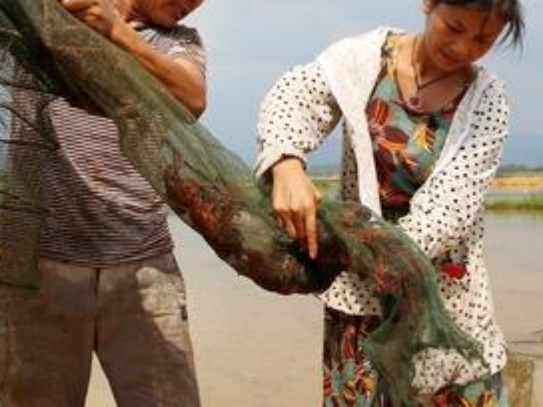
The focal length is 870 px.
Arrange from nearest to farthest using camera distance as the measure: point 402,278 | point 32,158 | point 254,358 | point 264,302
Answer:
point 402,278, point 32,158, point 254,358, point 264,302

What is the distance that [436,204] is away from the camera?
1.68 m

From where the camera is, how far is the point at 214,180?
1627 mm

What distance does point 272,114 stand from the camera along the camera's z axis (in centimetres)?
174

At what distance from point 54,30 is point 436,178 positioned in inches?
31.0

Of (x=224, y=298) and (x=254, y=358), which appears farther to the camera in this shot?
(x=224, y=298)

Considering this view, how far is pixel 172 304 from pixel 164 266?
3.9 inches

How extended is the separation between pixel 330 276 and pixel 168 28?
2.92 feet

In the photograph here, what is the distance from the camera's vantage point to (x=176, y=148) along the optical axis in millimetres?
1651

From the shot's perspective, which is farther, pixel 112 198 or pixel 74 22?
pixel 112 198

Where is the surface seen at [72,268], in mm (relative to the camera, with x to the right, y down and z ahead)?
(-480, 154, 2166)

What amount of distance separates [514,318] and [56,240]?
19.3 ft

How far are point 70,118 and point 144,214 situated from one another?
30 centimetres

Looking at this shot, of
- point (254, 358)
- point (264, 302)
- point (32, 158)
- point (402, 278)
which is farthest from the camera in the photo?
point (264, 302)

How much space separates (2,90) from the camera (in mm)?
1757

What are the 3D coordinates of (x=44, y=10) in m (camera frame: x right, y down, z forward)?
(-0.43, -0.36, 1.65)

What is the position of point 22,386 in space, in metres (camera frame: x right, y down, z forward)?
(-0.60, 0.43, 2.18)

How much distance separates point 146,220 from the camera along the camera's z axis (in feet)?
7.34

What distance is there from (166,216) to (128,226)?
0.51 ft

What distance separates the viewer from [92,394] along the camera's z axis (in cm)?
534

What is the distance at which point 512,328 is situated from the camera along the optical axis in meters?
6.95

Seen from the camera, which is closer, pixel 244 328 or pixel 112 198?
pixel 112 198

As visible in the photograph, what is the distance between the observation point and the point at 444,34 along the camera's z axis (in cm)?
168
